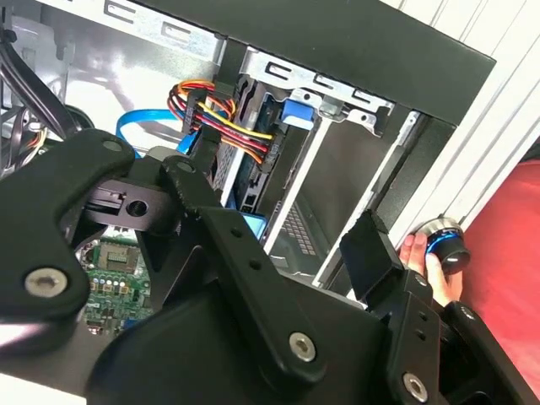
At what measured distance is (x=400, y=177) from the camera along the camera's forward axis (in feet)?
0.63

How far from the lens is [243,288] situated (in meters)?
0.07

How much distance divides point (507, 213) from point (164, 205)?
63.6 cm

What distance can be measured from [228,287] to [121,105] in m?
0.29

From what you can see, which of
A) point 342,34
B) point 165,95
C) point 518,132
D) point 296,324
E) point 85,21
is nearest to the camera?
point 296,324

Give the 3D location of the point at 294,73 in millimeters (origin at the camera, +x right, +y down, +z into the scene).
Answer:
(12, -59, 156)

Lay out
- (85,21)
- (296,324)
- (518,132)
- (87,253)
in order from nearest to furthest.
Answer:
(296,324) → (85,21) → (87,253) → (518,132)

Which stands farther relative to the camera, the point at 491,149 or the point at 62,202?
the point at 491,149

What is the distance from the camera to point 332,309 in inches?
3.37

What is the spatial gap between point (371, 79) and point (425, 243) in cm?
34.8

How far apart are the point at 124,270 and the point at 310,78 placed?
1.075ft

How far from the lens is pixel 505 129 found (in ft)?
1.33

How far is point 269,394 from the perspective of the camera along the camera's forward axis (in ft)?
0.20

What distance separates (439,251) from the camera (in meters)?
0.43

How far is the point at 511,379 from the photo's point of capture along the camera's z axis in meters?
0.09

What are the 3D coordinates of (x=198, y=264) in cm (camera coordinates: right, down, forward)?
(-1.8, 1.7, 8.8)

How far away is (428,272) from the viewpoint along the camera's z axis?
16.92 inches

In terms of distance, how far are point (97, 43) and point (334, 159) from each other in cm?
22.3

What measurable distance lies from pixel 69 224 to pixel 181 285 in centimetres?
3.3

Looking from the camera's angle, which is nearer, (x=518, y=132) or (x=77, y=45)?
(x=77, y=45)

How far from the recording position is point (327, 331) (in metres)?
0.08

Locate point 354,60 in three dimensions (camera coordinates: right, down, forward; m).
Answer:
(0.040, -0.065, 0.154)

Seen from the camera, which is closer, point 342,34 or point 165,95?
point 342,34
